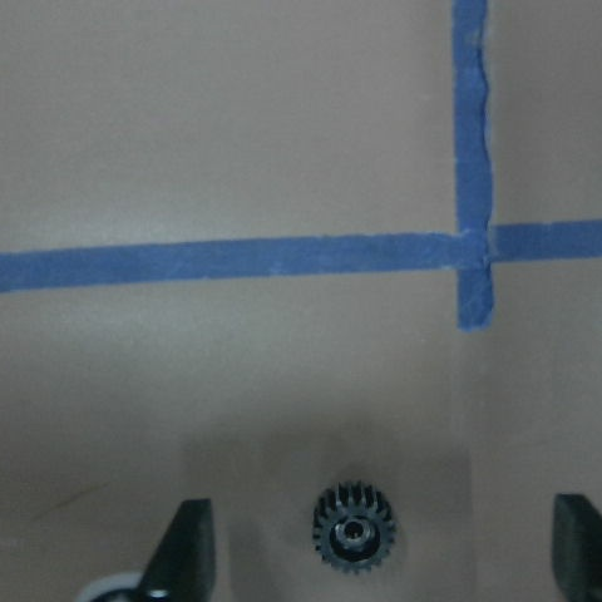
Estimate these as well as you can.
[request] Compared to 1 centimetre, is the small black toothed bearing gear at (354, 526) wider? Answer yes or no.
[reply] Yes.
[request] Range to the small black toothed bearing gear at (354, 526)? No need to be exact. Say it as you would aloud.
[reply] Sixteen centimetres.
